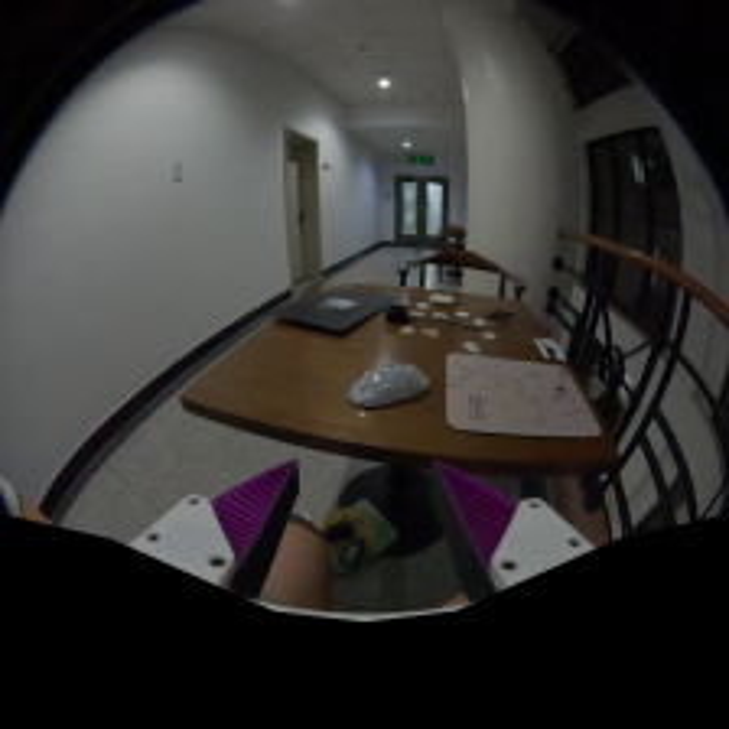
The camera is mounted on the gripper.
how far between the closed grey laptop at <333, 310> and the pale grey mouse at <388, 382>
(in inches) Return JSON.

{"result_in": 14.5}

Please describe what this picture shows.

A wide-angle view from a gripper shows a brown wooden table in a corridor, holding a computer mouse, a pale patterned mat, a closed dark laptop and several small scattered items.

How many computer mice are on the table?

There is one computer mouse on the table.

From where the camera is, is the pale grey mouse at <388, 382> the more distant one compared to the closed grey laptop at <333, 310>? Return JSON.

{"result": false}

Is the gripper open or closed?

It is open.

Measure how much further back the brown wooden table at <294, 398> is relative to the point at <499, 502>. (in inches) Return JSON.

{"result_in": 12.6}

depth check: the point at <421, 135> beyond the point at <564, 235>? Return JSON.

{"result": true}

